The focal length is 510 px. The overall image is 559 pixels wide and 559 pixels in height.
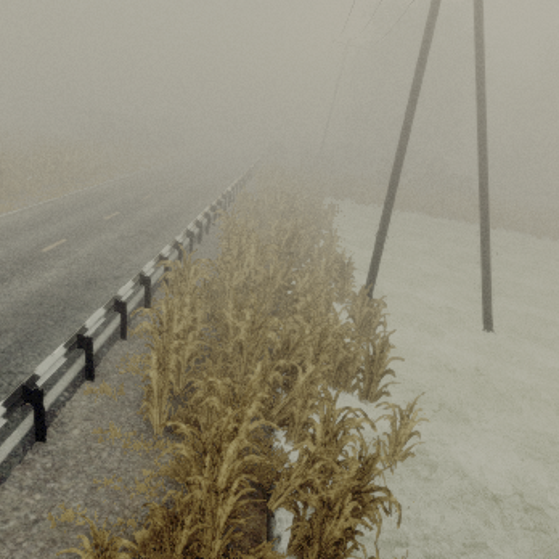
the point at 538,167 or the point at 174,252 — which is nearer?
the point at 174,252

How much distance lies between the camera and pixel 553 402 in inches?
486

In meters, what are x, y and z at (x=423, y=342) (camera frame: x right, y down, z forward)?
(4.26, 1.98, 15.18)

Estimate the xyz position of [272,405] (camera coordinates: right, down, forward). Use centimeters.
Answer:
(-15, 247, 962)

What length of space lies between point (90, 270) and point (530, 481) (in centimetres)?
1227

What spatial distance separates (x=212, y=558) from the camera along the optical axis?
5.47 meters

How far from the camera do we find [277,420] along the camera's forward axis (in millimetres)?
8903

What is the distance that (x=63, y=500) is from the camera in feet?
20.4

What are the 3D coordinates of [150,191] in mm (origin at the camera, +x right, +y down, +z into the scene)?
(-7312, -4641, 30185)

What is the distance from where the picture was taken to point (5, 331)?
10300 mm

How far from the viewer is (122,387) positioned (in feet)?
29.2

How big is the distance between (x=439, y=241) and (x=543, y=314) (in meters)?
13.6

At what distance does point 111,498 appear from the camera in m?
6.36

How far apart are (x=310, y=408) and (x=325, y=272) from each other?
8.47 metres

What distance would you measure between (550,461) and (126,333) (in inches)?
358

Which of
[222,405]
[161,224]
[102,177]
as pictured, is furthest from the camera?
[102,177]

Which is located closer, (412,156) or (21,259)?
(21,259)

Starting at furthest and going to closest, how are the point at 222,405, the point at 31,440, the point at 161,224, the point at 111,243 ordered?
the point at 161,224, the point at 111,243, the point at 31,440, the point at 222,405

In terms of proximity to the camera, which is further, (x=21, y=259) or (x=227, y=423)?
(x=21, y=259)
